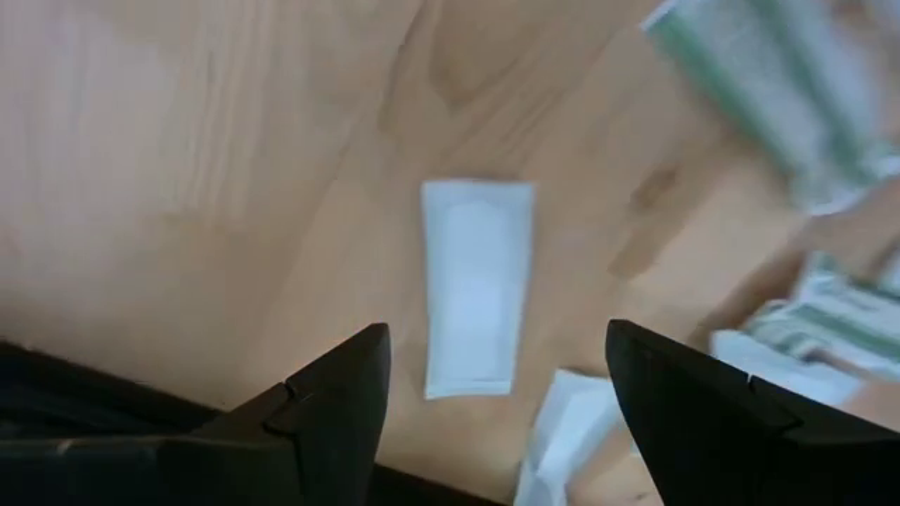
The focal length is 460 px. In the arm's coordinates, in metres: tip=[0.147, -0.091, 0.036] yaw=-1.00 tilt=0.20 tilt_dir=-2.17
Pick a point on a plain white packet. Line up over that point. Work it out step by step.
Plain white packet: at (476, 211)
Going straight down, the gripper lands at: (474, 248)
Offset right in the picture ≈ 0.000 m
Offset up in the picture ≈ 0.013 m
Picture right, in the arm's axes = (cos(yaw), sin(yaw)) = (cos(-1.00), sin(-1.00)) = (0.540, -0.841)
Picture up, in the arm's axes = (-sin(yaw), cos(yaw)) = (0.841, 0.540)
Move = offset right · picture right + offset up · picture up = 0.000 · (0.540, -0.841) + 0.013 · (0.841, 0.540) = (0.011, 0.007) m
Target = tip + move = (0.147, -0.091) + (0.011, 0.007) = (0.158, -0.084) m
Distance to move = √(0.011² + 0.007²) = 0.013 m
Lined up already (within 0.02 m)? 0.013 < 0.02, so yes
